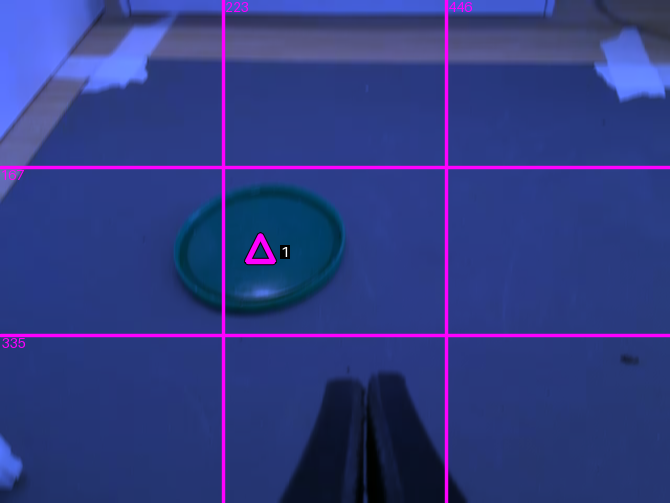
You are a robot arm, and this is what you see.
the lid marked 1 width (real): 8.6 cm
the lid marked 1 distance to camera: 32.7 cm
